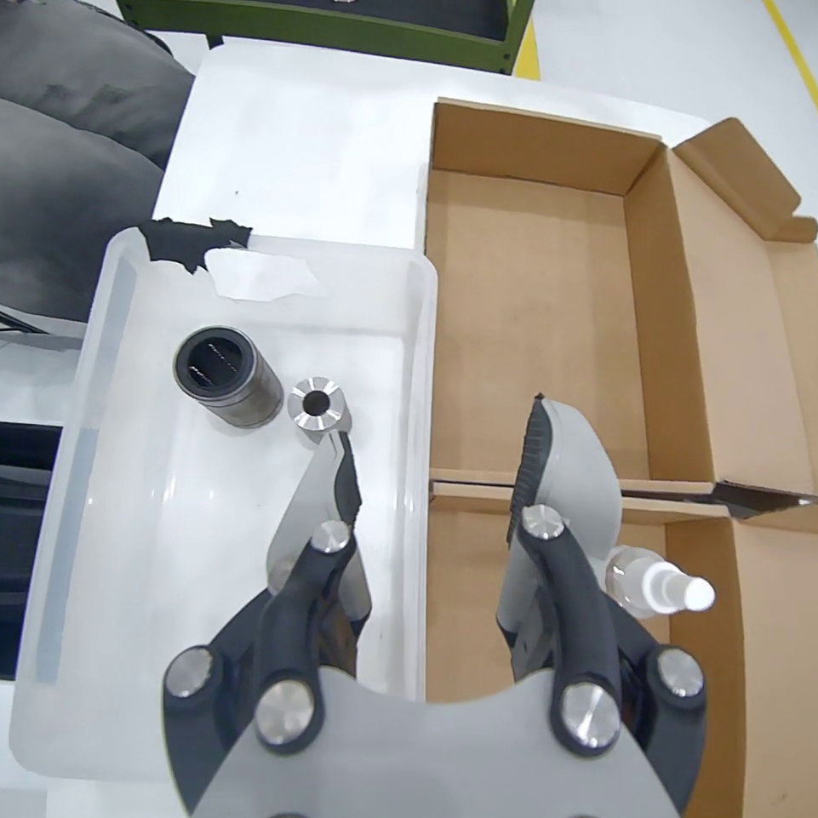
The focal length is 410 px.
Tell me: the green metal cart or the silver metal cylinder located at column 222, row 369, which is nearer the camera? the silver metal cylinder
